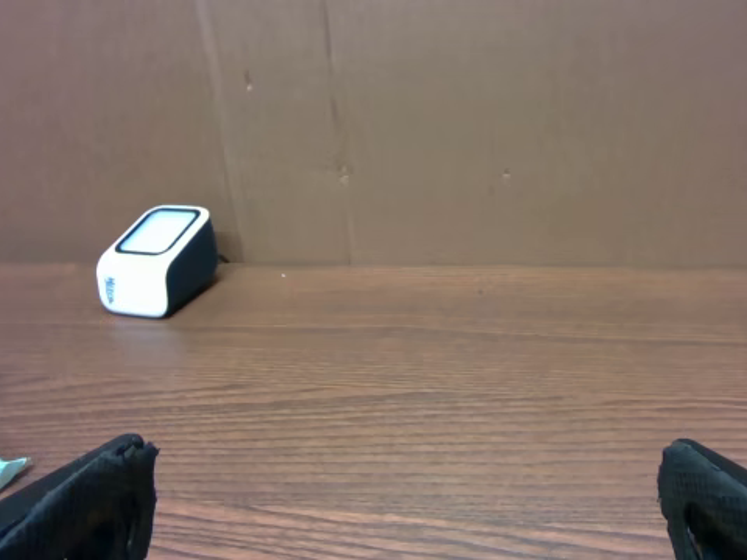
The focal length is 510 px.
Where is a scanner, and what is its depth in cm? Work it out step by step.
Position in the image: (156, 260)
Edge pixels: (112, 311), (209, 217)
Size in pixels = √((209 − 112)² + (311 − 217)²) = 135 px
Real size ≈ 14.4 cm
Distance = focal length × real size / size in pixels = 510 × 14.4 / 135 = 54.4 cm
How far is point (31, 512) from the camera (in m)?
0.065
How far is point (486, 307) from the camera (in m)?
0.536
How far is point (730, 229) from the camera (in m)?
0.588
